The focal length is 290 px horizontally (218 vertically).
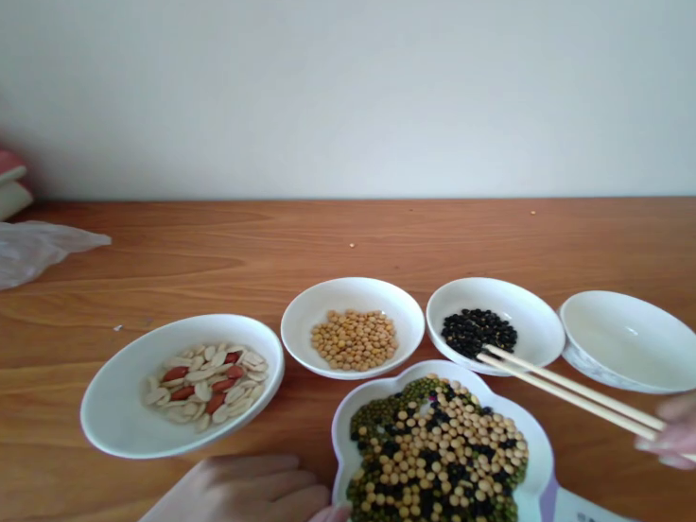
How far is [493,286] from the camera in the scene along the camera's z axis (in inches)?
10.86

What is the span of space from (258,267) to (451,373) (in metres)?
0.27

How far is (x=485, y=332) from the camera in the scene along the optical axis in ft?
0.91

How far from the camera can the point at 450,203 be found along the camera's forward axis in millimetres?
512

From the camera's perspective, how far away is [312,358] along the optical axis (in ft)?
0.85

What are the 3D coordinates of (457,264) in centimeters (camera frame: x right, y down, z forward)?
(14.6, 0.7, 37.3)

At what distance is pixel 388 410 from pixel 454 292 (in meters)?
0.15

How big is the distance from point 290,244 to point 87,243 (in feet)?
0.74

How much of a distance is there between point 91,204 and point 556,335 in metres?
0.70

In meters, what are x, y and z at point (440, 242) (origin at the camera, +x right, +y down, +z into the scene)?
(0.135, -0.036, 0.409)

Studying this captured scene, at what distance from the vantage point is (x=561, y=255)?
14.72 inches

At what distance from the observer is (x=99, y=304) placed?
1.130 ft

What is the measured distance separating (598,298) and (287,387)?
0.32 meters

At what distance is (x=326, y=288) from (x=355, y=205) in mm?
291

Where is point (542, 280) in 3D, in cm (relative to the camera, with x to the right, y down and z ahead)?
(24.8, 3.4, 34.3)

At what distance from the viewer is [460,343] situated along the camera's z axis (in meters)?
0.27

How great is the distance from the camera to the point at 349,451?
203mm

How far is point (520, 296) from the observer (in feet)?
0.88
